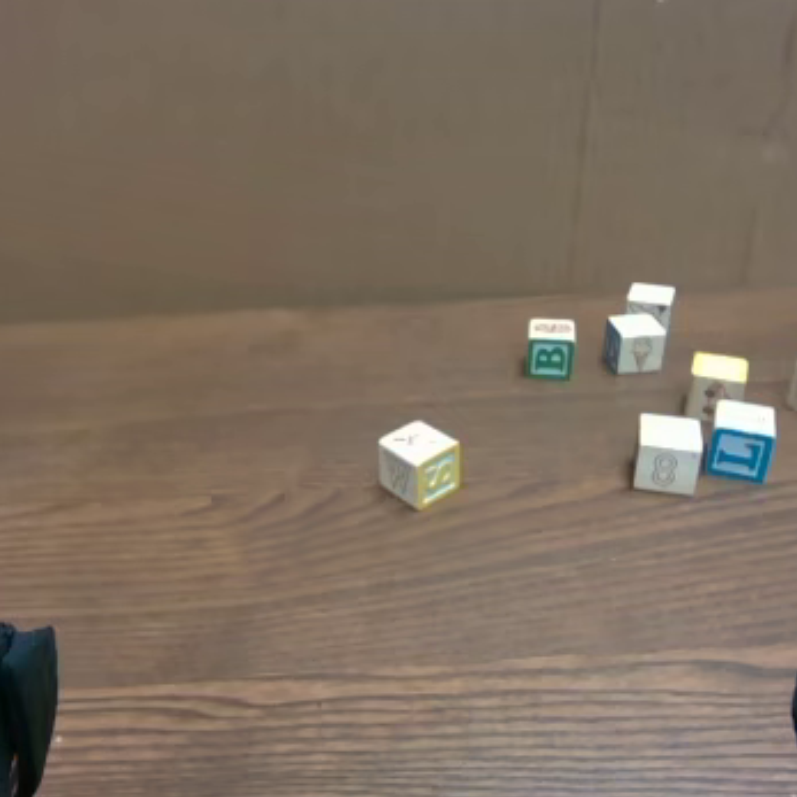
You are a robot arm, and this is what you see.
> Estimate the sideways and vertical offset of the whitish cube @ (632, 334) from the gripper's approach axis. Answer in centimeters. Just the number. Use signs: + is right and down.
(15.2, 10.0)
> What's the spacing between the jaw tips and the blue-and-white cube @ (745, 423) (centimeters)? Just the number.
34.1
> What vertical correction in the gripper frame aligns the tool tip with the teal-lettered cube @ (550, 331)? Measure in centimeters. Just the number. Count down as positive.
10.1
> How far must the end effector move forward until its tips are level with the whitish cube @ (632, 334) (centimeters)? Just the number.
38.5
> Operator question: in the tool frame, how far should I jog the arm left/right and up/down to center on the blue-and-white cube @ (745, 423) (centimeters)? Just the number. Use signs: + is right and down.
(17.9, 10.6)
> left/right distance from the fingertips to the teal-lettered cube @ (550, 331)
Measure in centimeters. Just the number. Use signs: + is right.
9.9
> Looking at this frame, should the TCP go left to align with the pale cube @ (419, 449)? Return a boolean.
false
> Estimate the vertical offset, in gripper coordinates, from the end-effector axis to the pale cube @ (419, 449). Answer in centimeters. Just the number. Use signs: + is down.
11.5
